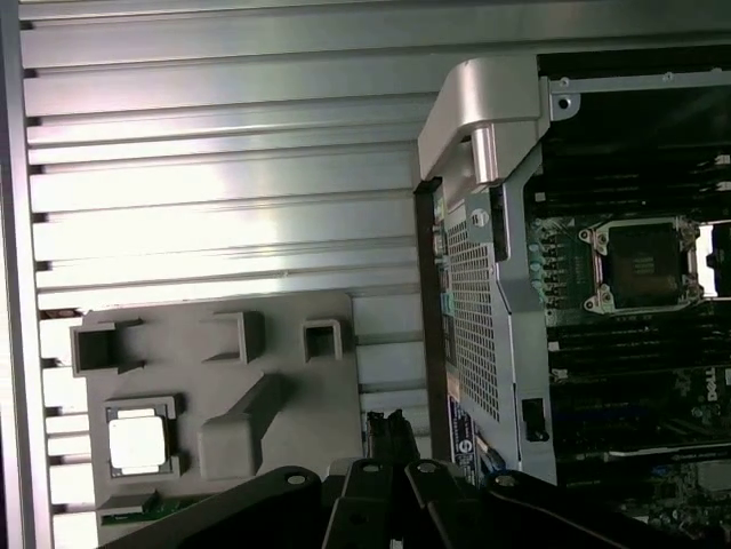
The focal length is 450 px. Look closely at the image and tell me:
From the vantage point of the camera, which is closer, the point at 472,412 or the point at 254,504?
the point at 254,504

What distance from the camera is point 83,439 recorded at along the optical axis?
367mm

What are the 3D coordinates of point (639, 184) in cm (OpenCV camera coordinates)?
(22.1, -7.9, 35.9)

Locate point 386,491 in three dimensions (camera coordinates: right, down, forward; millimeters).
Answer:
(5, 47, 102)

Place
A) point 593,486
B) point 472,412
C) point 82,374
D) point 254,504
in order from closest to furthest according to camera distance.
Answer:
point 254,504, point 472,412, point 82,374, point 593,486

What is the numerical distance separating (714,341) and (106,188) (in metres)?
0.507

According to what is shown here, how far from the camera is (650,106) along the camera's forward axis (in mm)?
243

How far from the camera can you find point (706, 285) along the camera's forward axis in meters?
0.351

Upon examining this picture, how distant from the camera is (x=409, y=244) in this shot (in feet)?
1.227

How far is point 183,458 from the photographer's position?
1.184 feet

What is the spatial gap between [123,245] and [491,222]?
11.76 inches

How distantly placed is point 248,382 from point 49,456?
177 mm

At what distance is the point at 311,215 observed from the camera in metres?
0.372

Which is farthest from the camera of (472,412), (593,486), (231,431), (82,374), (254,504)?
(593,486)

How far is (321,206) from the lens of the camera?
373mm

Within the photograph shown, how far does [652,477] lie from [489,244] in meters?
0.276

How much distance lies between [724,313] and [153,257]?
46.7 centimetres

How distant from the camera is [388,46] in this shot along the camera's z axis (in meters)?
0.373

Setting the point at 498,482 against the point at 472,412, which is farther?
the point at 472,412

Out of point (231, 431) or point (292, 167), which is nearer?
point (231, 431)

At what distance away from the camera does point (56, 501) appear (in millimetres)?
366

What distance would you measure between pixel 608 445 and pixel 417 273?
0.181 metres

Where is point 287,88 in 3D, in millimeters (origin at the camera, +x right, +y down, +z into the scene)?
(-63, -161, 372)
